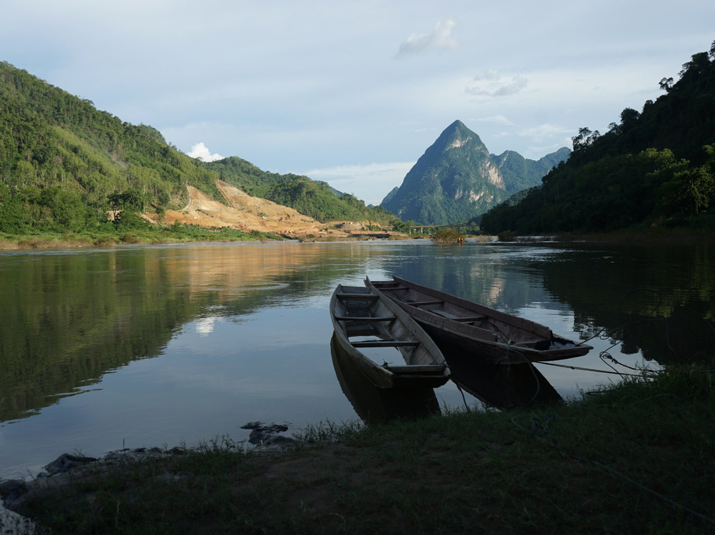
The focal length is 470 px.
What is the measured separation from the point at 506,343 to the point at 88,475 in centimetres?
652

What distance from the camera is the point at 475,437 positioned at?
5062mm

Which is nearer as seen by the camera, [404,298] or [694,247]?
[404,298]

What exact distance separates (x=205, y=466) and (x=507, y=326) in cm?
728

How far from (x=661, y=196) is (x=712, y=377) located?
64725mm

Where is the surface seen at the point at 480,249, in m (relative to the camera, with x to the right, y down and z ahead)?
(15.93, -2.26, 60.12)

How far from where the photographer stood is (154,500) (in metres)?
3.89

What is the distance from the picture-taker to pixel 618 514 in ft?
11.1

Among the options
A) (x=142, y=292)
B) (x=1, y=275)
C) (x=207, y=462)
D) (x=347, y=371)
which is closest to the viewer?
(x=207, y=462)

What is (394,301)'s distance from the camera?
1253 cm

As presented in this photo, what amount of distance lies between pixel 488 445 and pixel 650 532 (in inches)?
71.4

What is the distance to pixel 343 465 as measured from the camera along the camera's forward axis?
15.1 ft

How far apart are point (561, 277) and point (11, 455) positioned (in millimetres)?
23815

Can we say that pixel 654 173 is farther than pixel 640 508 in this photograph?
Yes

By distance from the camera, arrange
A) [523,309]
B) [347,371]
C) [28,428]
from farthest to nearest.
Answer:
[523,309]
[347,371]
[28,428]

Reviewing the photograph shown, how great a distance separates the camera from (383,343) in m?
9.12

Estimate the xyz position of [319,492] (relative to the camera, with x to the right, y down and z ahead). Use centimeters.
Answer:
(-33, 194, 402)

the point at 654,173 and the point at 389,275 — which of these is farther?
the point at 654,173

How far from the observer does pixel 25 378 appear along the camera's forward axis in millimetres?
8422

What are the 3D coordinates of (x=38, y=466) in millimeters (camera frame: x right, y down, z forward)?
(-3629, 2265, 5305)

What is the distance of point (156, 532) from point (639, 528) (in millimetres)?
3439

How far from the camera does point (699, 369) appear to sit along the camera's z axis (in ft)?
20.1

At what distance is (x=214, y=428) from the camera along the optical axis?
652 cm
